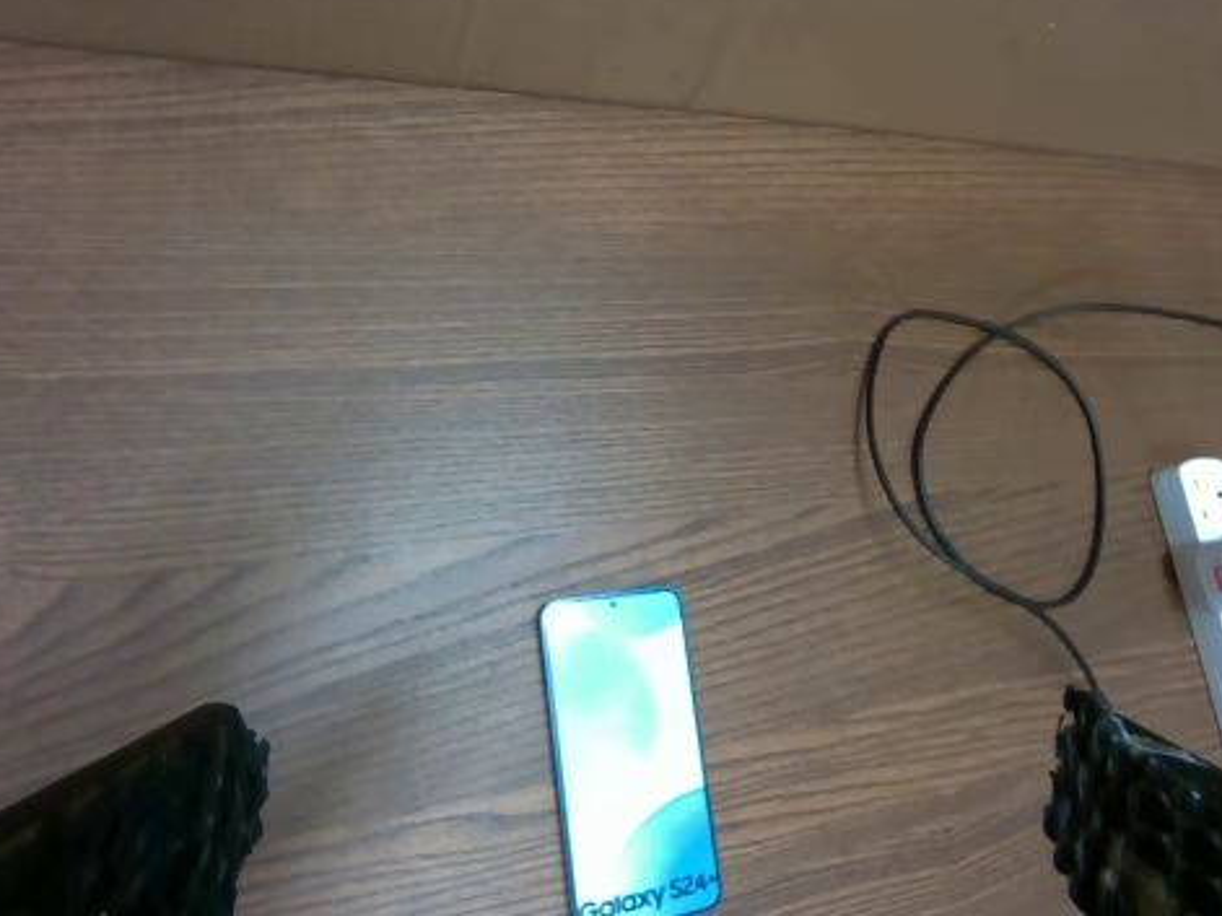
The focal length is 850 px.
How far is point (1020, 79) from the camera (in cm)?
55.9
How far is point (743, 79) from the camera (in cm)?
51.3
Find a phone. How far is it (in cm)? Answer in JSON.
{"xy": [639, 829], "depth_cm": 40.9}
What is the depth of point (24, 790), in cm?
33.0
